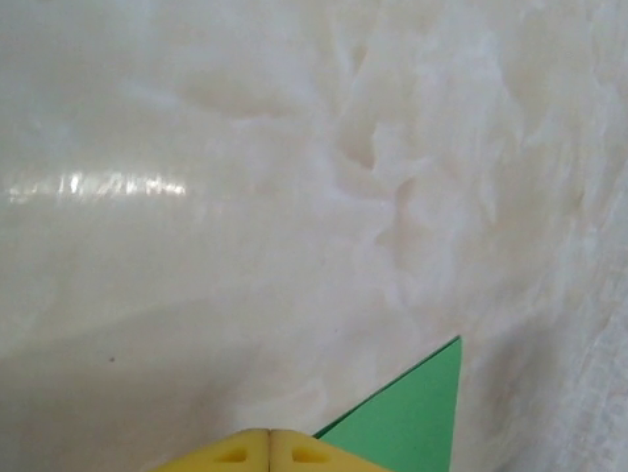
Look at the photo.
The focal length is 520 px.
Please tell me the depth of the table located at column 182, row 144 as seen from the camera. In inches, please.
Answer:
3.1 in
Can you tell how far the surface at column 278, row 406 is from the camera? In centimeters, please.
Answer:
10.7 cm
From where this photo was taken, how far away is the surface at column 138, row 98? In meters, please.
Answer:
0.073 m
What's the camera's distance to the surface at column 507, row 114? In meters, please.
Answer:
0.162 m
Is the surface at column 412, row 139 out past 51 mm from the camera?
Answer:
yes
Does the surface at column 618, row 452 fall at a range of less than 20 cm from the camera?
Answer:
no
